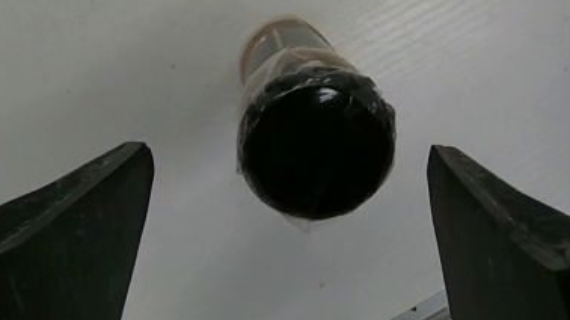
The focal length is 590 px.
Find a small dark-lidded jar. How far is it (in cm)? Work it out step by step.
Location: (317, 142)
Edges: (248, 185), (355, 68)
Apparent size = sqrt((355 - 248)**2 + (185 - 68)**2) = 159 px
True size ~ 4.0 cm
Depth = focal length * true size / apparent size = 590 * 4.0 / 159 = 14.8 cm
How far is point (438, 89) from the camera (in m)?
0.260
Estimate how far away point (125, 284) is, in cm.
13.3
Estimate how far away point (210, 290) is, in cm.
27.5
